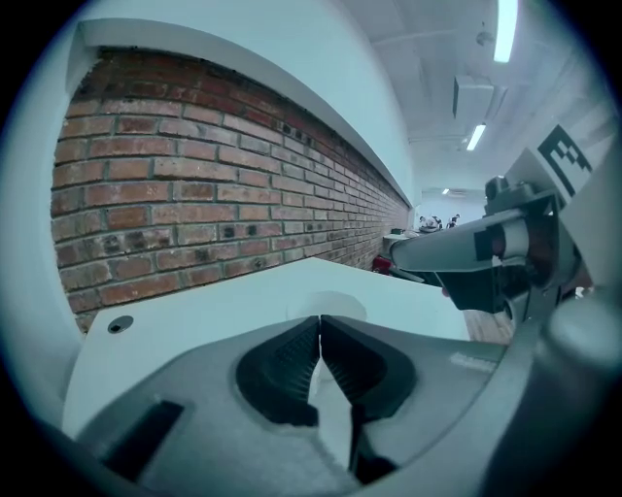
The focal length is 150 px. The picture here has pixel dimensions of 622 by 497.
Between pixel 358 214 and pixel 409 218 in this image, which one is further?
pixel 409 218

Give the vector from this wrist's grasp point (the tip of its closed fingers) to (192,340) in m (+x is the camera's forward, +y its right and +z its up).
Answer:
(0.079, -0.218, -0.108)

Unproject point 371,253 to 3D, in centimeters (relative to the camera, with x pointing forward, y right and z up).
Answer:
(146.1, 60.5, -5.8)

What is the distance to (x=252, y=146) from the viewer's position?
0.408 meters

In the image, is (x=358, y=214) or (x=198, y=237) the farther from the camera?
(x=358, y=214)

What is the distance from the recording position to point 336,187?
2.664 feet

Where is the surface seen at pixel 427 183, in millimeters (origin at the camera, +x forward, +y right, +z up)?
(3167, 3041, 1726)

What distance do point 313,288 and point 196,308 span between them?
30.2 centimetres

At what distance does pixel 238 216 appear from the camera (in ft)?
1.393

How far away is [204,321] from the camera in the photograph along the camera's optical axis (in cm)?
23.9

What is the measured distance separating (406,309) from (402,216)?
326.3cm

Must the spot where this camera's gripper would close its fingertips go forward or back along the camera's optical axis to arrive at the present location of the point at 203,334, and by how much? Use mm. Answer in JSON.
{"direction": "forward", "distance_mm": 98}

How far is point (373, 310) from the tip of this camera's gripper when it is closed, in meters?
0.256

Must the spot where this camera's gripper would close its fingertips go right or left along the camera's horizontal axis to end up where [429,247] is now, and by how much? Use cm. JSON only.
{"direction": "right", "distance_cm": 7.6}

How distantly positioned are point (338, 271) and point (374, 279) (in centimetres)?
13.5

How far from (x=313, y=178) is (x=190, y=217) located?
53.2 centimetres

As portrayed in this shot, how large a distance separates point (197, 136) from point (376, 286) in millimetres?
675

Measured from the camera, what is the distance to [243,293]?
36.3 centimetres

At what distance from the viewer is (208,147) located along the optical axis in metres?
0.311

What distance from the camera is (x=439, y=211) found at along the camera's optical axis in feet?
11.474

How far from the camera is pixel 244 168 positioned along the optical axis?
408 millimetres

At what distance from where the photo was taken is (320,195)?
2.326ft

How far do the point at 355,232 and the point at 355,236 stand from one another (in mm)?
30

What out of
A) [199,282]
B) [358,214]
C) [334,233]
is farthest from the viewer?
[358,214]

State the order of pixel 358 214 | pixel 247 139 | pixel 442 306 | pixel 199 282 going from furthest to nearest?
pixel 358 214 > pixel 247 139 > pixel 199 282 > pixel 442 306

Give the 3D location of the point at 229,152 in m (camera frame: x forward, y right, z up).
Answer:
(0.361, -0.251, 0.288)

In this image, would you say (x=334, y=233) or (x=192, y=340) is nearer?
(x=192, y=340)
